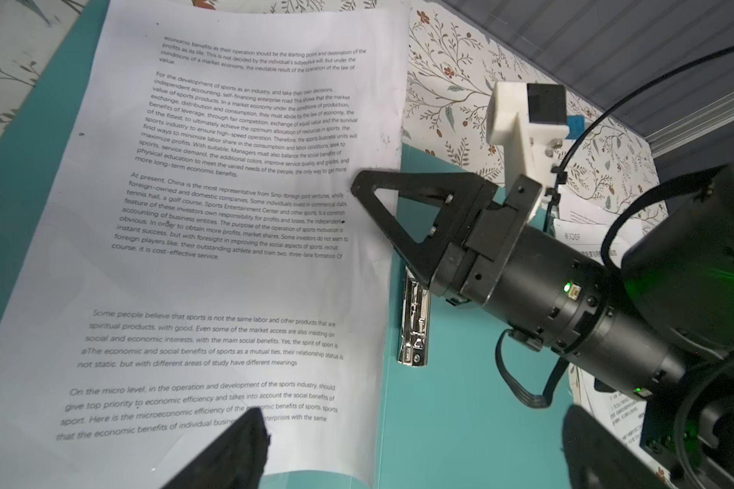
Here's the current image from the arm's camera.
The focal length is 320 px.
Question: Relative to my gripper, is the white printed paper sheet at (234, 278) on the left or the right? Tell me briefly.
Answer: From what I can see, left.

Question: Measure how far the silver metal clip bar at (413, 322) is from the gripper's fingertips. (Unit: cm) Tell me briefly.
Answer: Estimated at 18 centimeters.

Question: How far must you still advance to be level with the white printed paper sheet at (234, 278), in cm? Tell me briefly.
Answer: 12 centimeters in the pointing direction.

